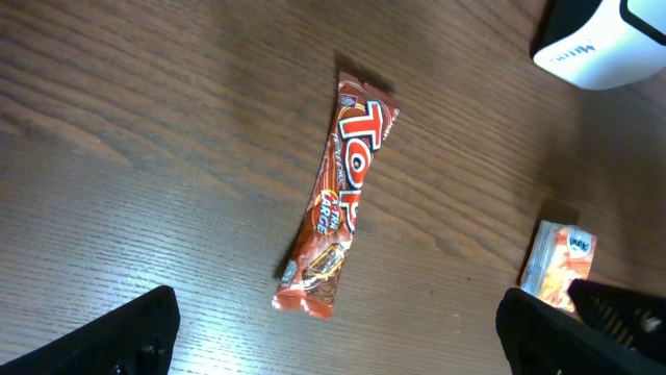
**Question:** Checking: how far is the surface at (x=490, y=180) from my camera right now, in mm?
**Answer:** I'd say 301 mm.

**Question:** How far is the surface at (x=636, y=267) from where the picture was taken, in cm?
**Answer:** It's about 37.4 cm away.

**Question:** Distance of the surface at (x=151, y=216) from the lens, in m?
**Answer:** About 0.226 m.

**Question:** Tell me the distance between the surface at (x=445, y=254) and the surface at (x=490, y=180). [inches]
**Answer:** Just about 3.0 in.

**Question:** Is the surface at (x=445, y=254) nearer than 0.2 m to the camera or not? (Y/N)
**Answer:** N

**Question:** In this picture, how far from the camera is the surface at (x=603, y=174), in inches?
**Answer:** 13.4 in or so.

